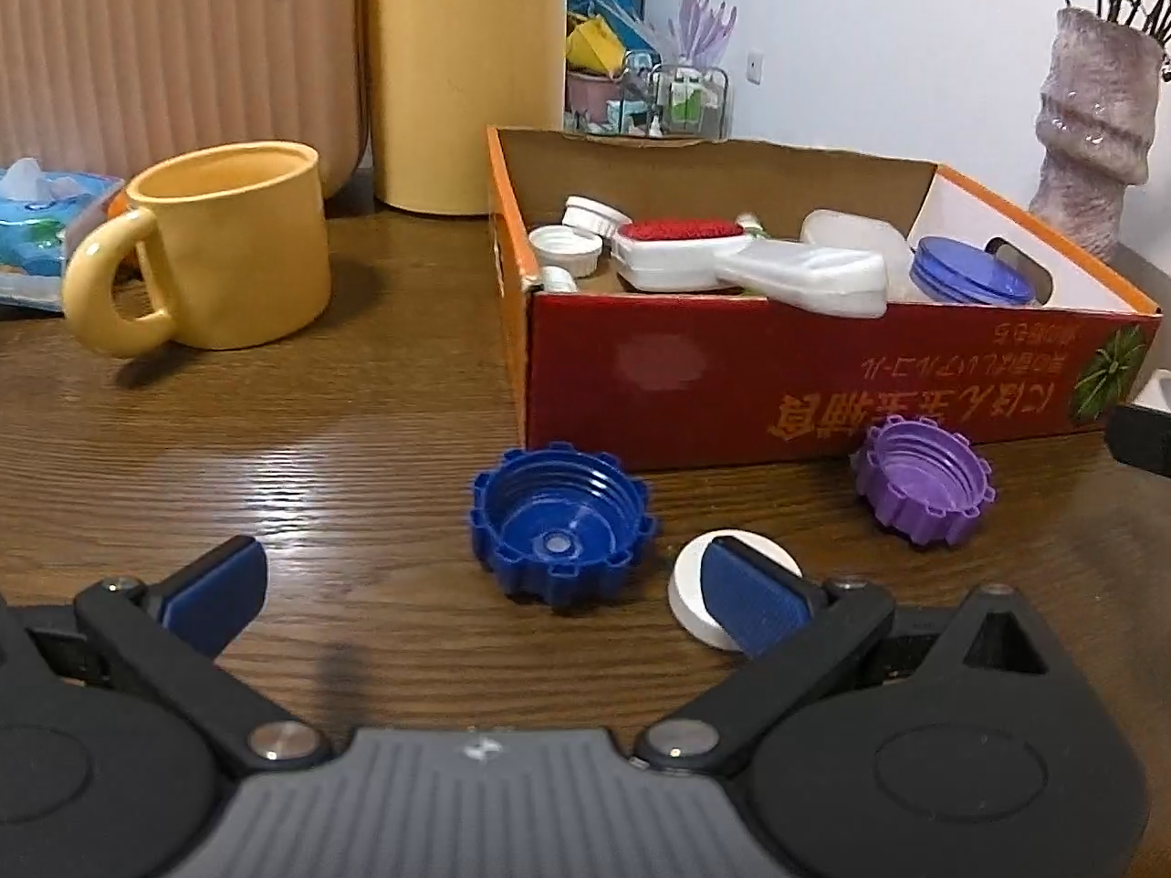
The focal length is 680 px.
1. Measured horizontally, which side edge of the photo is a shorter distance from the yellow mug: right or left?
left
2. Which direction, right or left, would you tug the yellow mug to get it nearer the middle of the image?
right
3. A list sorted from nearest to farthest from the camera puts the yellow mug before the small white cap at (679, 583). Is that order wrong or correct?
wrong
